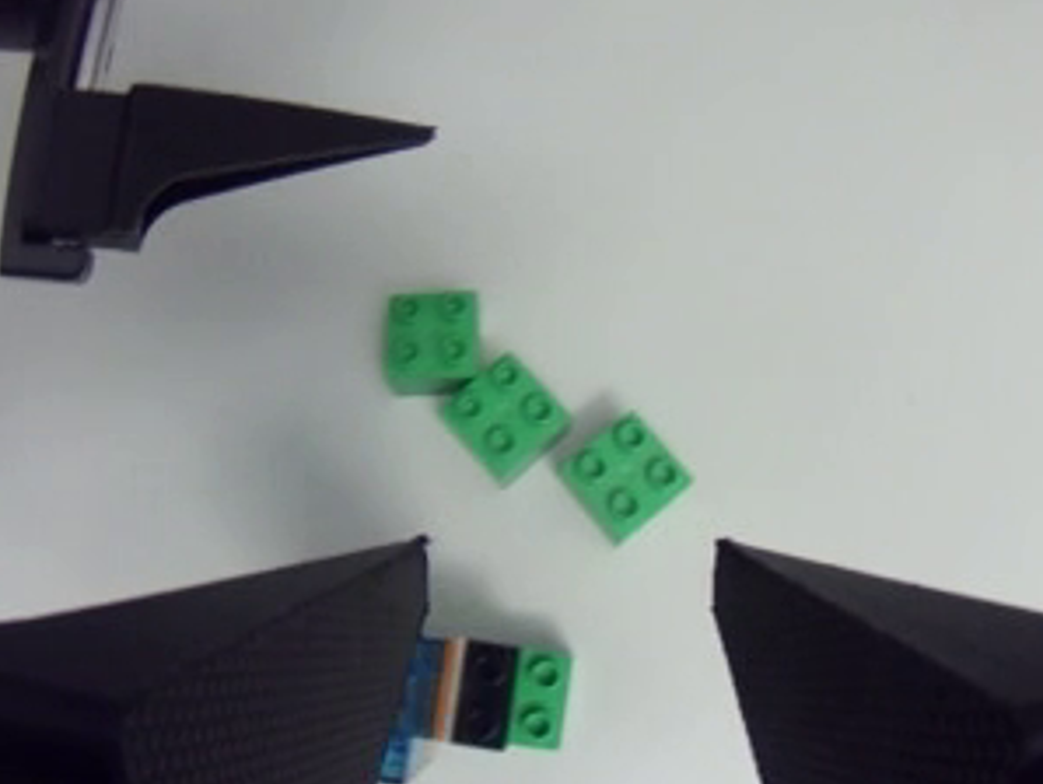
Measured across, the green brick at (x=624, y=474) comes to 3.2 cm.
